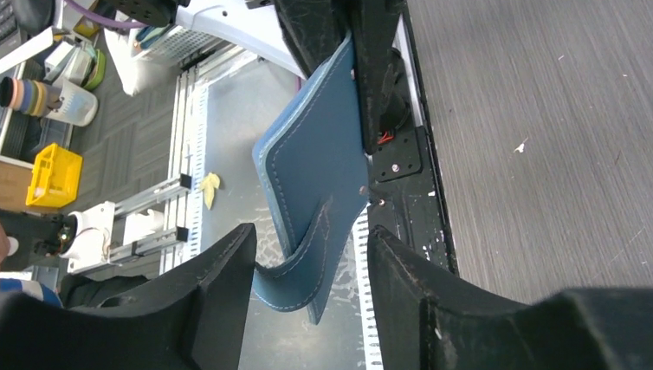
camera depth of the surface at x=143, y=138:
256 cm
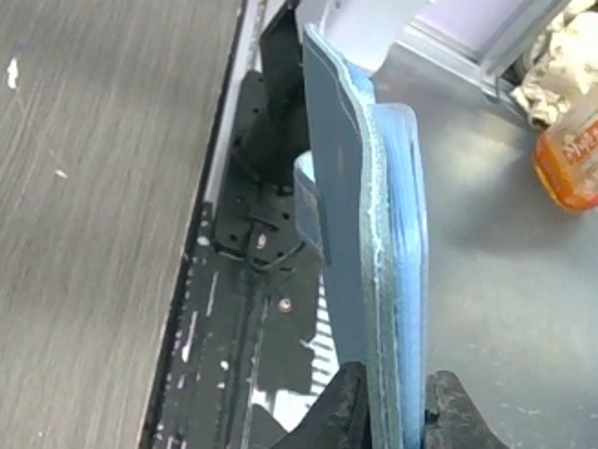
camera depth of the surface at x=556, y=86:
91 cm
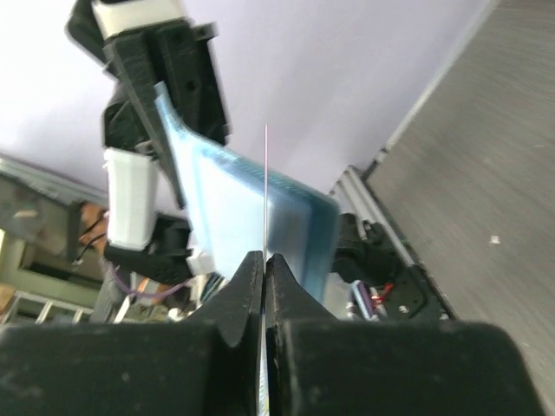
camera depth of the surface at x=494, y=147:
52 cm
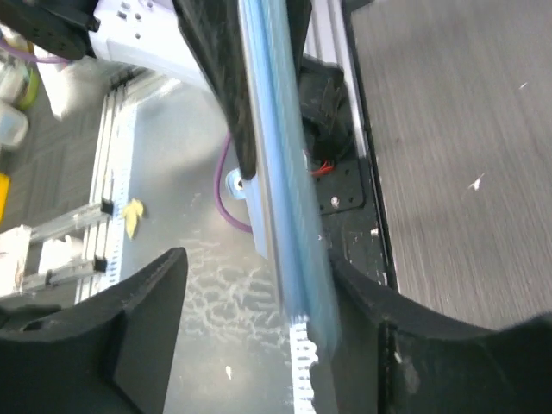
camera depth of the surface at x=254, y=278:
51 cm
